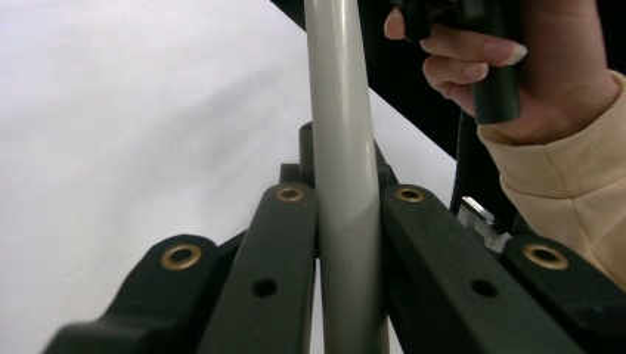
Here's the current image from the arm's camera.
Report the depth value at point x=492, y=109. Answer: Depth: 189 millimetres.
Point x=588, y=137 — depth? Answer: About 195 millimetres from the camera.
closer to camera: point x=61, y=282 or point x=383, y=123? Answer: That's point x=61, y=282.
